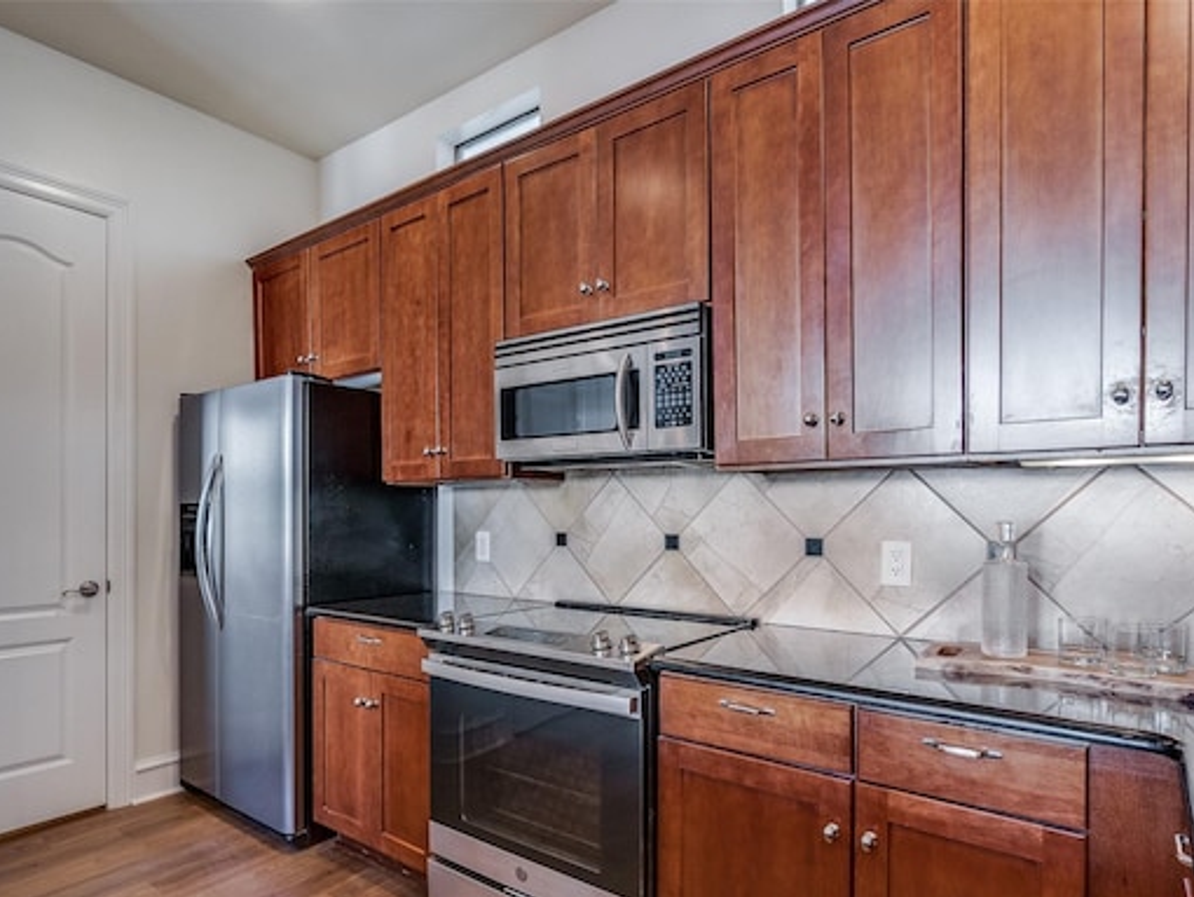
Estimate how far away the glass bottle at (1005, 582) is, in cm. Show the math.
Edge pixels: (1008, 521), (1004, 659)
Physical size ≈ 31.2 cm
Apparent size = √((1008 - 1004)² + (659 - 521)²) = 138 px
Focal length ≈ 740 px
Distance from the camera = focal length · physical size / apparent size = 740 · 31.2 / 138 = 167.3 cm
